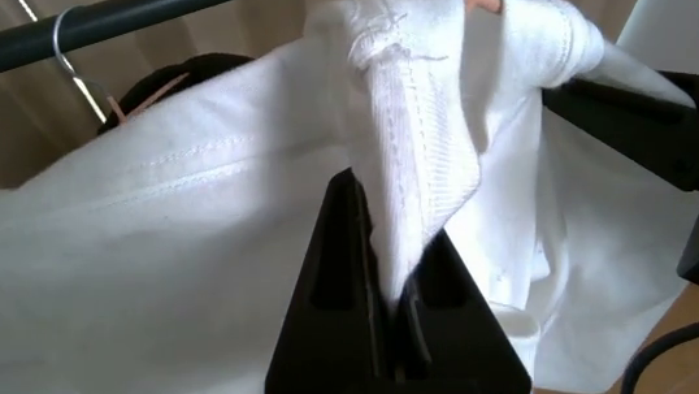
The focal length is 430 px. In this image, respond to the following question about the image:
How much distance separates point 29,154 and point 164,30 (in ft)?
1.003

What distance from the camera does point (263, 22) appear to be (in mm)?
709

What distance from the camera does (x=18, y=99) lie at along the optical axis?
61.7 centimetres

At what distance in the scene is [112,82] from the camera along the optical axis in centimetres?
66.9

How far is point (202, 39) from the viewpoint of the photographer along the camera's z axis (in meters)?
0.687

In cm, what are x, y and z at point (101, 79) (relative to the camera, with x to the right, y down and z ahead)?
(-39.5, -18.6, 66.0)

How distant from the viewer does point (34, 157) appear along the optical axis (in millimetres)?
692

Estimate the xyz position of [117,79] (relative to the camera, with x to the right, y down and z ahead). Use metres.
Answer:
(-0.376, -0.189, 0.673)

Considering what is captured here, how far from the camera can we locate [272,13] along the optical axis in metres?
0.704

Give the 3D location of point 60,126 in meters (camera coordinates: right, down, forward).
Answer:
(-0.477, -0.116, 0.680)

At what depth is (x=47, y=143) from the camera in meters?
0.686

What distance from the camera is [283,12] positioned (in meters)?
0.710

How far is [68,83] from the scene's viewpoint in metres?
0.640
